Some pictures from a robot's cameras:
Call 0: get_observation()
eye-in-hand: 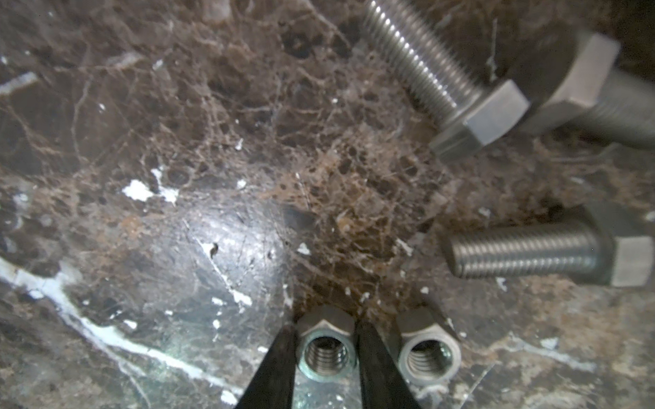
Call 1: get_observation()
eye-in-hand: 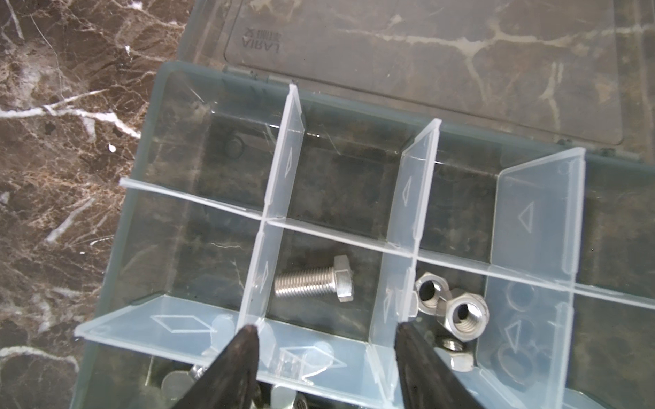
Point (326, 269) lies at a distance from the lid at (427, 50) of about 16.8 cm.
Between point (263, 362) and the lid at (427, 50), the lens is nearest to point (263, 362).
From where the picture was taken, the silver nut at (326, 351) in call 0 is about 9.7 cm away.
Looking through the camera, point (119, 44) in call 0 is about 8.0 cm away.
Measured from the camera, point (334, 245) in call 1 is 16.5 cm away.
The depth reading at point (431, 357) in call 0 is 9.6 cm.
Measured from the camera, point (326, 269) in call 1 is 15.1 cm away.
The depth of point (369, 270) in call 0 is 9.5 cm.
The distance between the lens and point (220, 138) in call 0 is 8.6 cm.
